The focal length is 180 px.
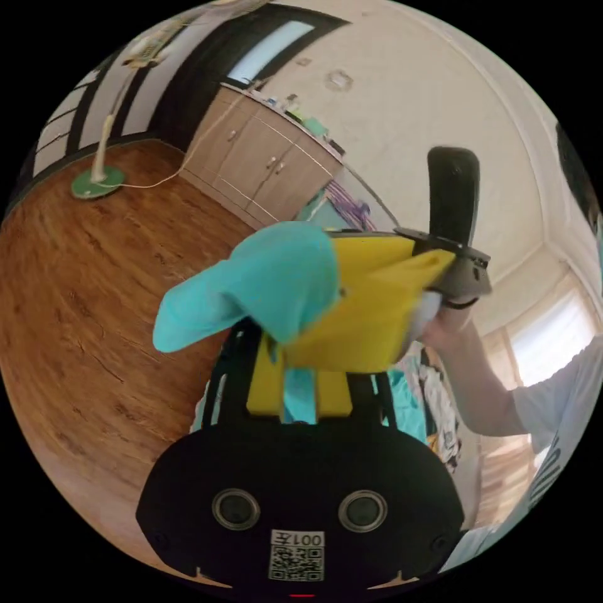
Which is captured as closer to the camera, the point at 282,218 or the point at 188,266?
the point at 188,266

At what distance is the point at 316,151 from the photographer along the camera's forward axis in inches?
35.07

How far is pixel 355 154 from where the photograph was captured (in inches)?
42.63

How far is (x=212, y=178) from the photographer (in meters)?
1.082

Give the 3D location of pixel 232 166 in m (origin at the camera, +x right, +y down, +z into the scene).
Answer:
(-0.543, -1.053, 1.011)

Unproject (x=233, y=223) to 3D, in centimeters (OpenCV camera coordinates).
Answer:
(-57.9, -67.8, 126.4)

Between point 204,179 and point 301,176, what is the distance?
819 millimetres

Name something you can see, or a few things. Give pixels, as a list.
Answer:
- wooden floor (94, 282)
- blue long sleeve (263, 282)

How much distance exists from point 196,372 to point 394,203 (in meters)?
1.864

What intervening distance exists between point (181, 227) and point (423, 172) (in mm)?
1897

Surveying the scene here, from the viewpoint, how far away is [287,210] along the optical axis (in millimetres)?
1232

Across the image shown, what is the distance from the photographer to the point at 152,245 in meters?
0.757

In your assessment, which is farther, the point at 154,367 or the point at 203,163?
the point at 203,163

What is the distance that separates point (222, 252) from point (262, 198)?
0.526m

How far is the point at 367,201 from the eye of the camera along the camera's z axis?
135.7 cm

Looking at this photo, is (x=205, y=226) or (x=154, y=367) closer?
(x=154, y=367)

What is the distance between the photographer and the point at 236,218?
1.307 metres

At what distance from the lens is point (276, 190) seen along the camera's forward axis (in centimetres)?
112.6
